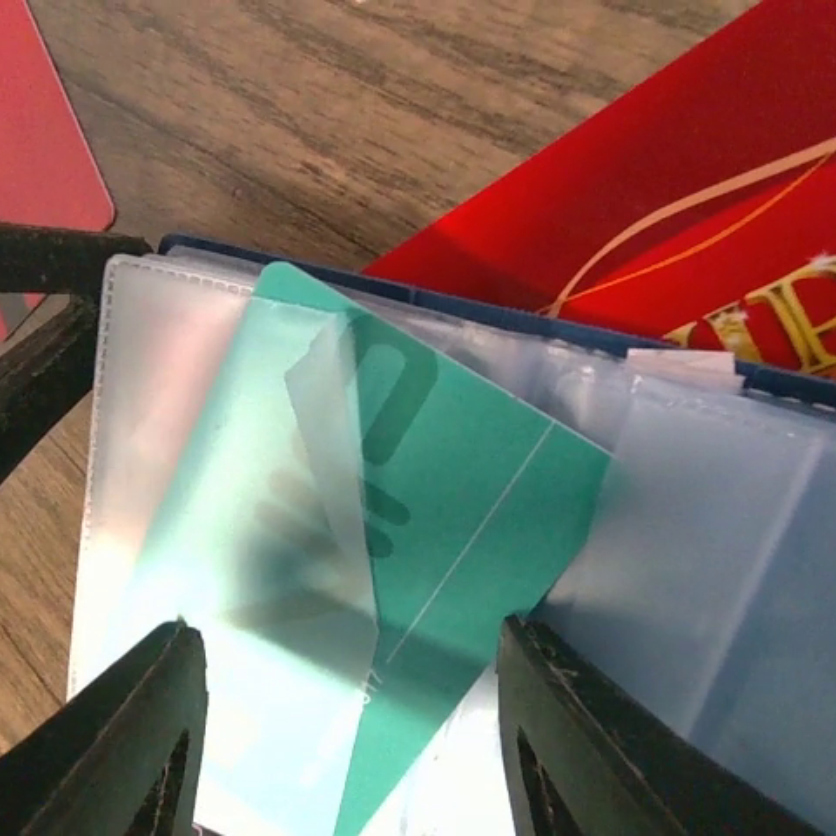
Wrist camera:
Question: If a strip of tape covers one side edge of the picture far enough to hide the teal VIP card at (366, 504) but not the red card at (721, 209), which edge is it on: left or right?
Answer: Left

Question: Looking at a see-through print of this image from behind, is the teal VIP card at (366, 504) to the right or left of the red card at (721, 209)?
Answer: Right

Question: If fog creeps into the image from the bottom edge, which of the teal VIP card at (366, 504) or the red card at (721, 209) is swallowed first?
Answer: The teal VIP card

